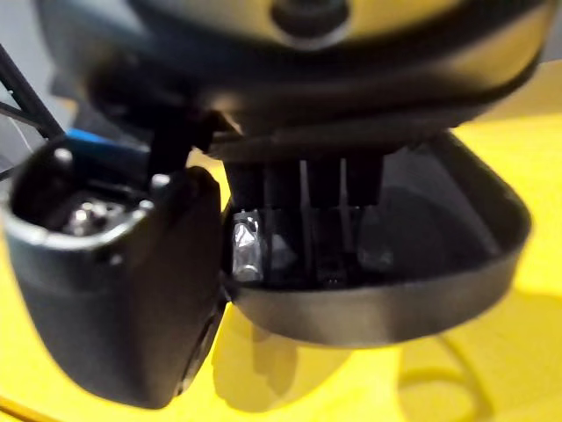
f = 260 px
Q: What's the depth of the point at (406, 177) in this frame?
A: Its depth is about 14.2 centimeters.
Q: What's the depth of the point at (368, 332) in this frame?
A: Its depth is about 7.8 centimeters.
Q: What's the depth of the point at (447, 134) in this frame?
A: Its depth is about 14.3 centimeters.
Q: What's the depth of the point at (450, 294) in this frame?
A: Its depth is about 7.6 centimeters.
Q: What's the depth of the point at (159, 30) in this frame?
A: Its depth is about 4.0 centimeters.
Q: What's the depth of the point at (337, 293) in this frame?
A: Its depth is about 7.3 centimeters.
